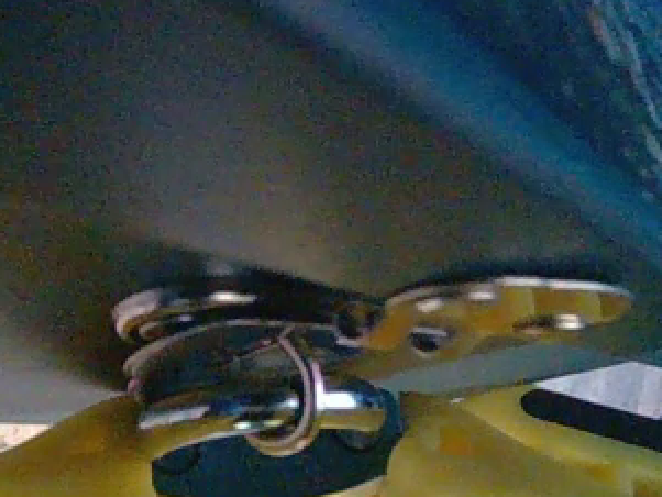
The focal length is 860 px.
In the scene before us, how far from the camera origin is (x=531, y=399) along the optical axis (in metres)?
0.143

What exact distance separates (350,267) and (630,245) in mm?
23

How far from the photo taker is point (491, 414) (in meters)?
0.138

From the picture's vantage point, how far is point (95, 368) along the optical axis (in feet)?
0.315

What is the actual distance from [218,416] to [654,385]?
0.520 meters

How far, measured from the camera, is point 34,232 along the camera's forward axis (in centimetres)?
6.0

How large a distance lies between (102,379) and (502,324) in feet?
0.156

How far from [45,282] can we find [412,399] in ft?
0.135

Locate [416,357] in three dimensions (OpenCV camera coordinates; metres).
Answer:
(0.009, 0.011, 0.091)

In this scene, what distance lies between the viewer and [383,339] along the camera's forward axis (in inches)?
3.27

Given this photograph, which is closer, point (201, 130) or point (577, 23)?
point (201, 130)

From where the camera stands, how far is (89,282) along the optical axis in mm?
71

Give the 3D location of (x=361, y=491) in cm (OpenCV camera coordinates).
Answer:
(0.3, 2.4, 9.1)

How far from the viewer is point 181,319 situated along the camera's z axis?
0.077m

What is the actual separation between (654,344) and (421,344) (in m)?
0.034

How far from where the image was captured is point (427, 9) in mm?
48

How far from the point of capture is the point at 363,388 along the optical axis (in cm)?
8.5

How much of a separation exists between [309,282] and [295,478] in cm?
2.4

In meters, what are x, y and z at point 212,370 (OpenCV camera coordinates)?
(-0.011, 0.011, 0.081)

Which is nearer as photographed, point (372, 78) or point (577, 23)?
point (372, 78)
